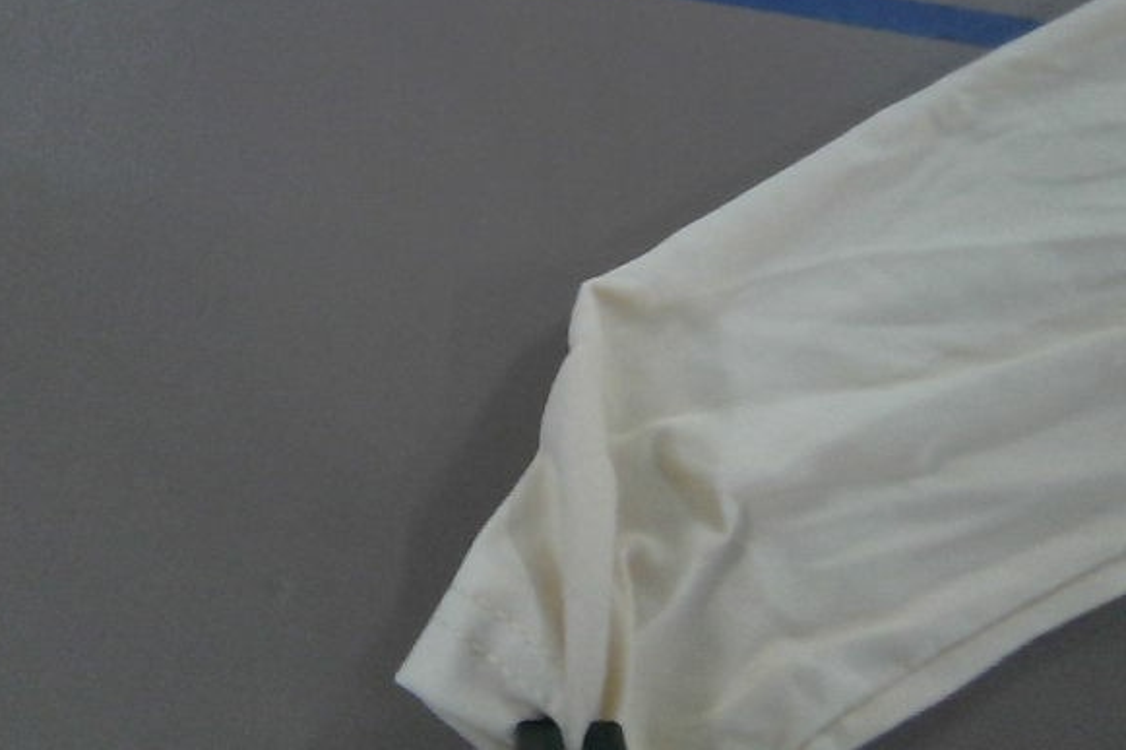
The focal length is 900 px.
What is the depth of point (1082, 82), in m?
0.216
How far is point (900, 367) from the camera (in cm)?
19.9
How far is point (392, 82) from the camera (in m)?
0.222
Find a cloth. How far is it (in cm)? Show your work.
Location: (822, 479)
Edges: (696, 221), (962, 685)
Apparent size = sqrt((962 - 696)^2 + (685 - 221)^2) = 535 px
Real size: about 11.0 cm
Distance from the camera = focal length * real size / apparent size = 900 * 11.0 / 535 = 18.5 cm
